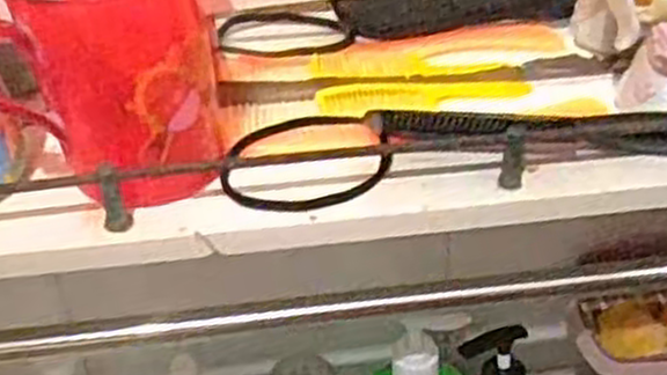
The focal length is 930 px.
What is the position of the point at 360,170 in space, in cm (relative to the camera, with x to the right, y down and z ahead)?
(1.4, -0.8, 45.7)

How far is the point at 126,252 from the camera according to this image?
17.16 inches

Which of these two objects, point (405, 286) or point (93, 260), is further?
point (405, 286)

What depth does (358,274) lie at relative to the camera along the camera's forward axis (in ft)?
2.135

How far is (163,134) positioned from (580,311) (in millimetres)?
319

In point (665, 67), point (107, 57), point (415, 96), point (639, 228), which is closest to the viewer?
point (107, 57)

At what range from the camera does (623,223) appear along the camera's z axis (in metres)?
0.605

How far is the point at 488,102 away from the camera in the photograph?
20.75 inches

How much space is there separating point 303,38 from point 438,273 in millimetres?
190

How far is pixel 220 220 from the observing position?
0.438m

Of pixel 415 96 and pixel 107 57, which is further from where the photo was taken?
pixel 415 96

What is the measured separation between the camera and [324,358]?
61.5 cm

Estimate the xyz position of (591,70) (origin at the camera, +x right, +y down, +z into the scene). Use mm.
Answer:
(149, -68, 537)

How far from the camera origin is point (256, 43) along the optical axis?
0.573 m

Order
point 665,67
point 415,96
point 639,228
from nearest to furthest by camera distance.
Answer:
point 665,67 → point 415,96 → point 639,228

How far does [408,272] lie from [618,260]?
0.144 meters

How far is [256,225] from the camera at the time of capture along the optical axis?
0.434 metres

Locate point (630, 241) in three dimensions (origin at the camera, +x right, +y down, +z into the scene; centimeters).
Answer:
(19.7, 3.5, 60.6)

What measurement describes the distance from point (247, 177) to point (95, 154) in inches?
2.82

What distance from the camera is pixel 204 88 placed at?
0.432 meters

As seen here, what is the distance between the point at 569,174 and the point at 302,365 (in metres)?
0.239

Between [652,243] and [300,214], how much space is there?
0.920 ft

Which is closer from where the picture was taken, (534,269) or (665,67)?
(665,67)
